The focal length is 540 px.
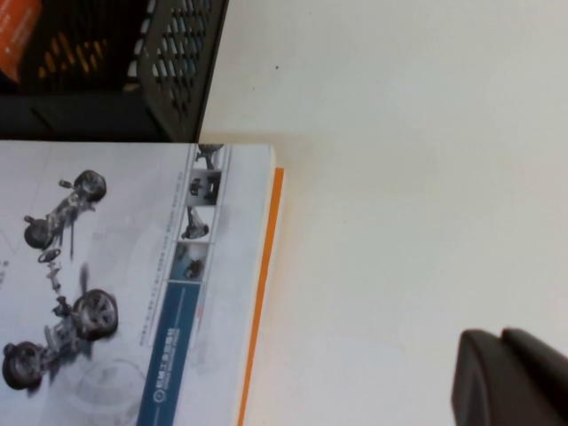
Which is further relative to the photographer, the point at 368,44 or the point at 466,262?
the point at 368,44

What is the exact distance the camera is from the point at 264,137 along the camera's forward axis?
16.33 inches

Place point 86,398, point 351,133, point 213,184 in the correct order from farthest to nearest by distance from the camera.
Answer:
point 351,133 → point 213,184 → point 86,398

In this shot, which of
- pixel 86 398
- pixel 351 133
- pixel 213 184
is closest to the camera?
pixel 86 398

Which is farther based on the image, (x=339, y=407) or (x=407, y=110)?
(x=407, y=110)

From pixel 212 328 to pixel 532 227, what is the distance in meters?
0.215

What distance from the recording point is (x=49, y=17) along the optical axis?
1.251 feet

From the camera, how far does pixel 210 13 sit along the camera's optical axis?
0.444 metres

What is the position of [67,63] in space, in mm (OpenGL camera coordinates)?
(-158, 118, -398)

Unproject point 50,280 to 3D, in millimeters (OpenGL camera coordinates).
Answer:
(-142, -35, -333)

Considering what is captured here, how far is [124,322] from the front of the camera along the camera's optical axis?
0.315 metres

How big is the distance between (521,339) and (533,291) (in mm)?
253

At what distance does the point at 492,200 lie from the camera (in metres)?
0.365

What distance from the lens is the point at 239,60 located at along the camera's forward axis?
0.450 m

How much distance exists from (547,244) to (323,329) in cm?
15.3

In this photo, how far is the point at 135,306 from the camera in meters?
0.318

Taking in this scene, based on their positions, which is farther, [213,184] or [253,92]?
[253,92]

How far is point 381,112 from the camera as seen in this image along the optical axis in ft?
1.338

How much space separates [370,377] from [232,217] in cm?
13.0

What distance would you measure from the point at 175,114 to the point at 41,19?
110 mm

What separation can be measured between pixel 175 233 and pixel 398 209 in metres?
0.153

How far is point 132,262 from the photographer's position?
33.0 cm

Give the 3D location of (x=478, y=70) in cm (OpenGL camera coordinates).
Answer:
(14.8, 11.6, -41.0)
